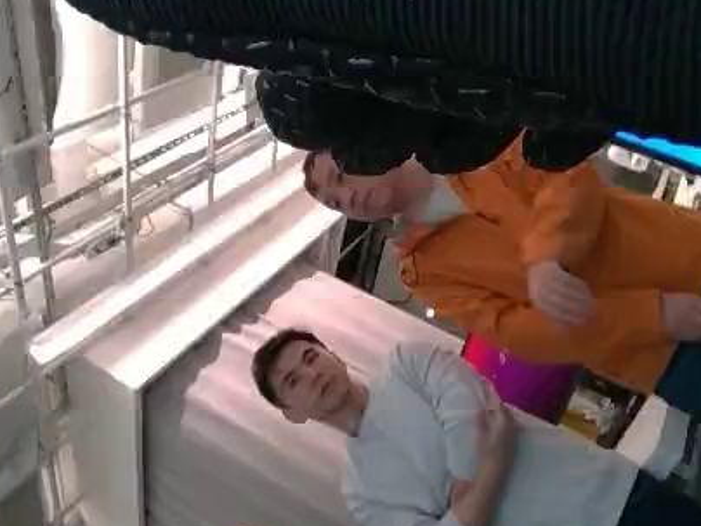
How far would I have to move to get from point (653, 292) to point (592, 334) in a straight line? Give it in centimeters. 12 centimeters
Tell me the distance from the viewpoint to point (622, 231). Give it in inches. 45 inches
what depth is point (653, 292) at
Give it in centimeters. 111 centimeters
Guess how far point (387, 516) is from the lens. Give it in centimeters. 136 centimeters
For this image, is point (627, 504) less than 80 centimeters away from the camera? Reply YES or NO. NO
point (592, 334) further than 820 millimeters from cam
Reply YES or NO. YES
